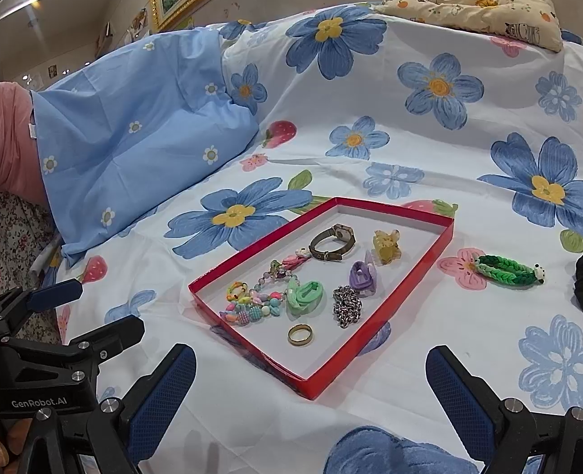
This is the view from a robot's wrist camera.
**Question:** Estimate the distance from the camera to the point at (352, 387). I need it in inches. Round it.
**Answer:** 7

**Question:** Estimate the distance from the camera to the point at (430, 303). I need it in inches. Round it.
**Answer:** 10

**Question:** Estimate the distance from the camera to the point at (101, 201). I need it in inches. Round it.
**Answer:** 22

